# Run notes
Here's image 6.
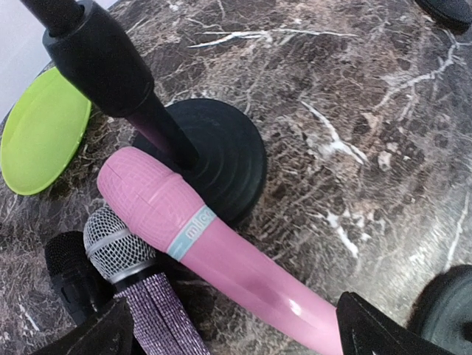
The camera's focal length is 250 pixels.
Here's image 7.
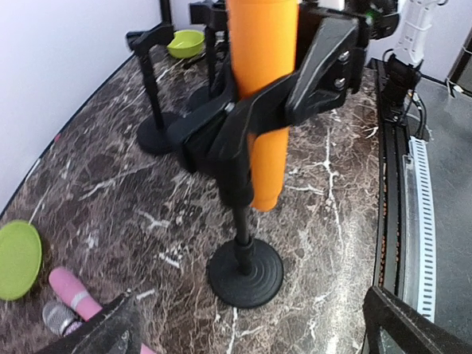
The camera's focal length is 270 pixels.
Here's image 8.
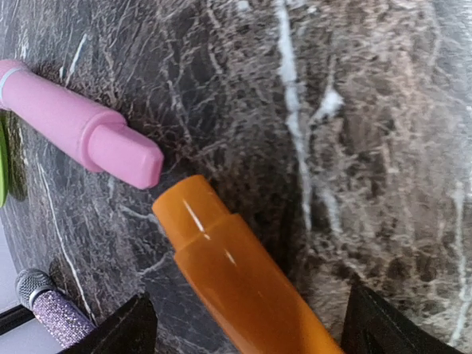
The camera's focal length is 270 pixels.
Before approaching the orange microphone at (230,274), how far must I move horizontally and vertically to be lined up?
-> 0.008 m to the left, then 0.020 m up.
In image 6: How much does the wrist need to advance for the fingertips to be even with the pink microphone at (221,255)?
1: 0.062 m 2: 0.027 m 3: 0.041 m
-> 3
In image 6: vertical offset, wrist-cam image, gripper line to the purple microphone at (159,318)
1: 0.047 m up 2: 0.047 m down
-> 2
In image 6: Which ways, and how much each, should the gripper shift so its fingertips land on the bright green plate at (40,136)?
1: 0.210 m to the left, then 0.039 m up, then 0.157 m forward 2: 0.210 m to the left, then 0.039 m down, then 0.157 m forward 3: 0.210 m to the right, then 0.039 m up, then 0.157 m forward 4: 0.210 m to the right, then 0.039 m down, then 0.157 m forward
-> 1
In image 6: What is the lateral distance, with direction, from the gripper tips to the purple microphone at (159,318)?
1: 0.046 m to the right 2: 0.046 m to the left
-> 2
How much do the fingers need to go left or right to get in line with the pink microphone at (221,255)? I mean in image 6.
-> 0.007 m to the left.
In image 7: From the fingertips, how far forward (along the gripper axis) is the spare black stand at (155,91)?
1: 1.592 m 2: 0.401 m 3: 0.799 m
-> 2
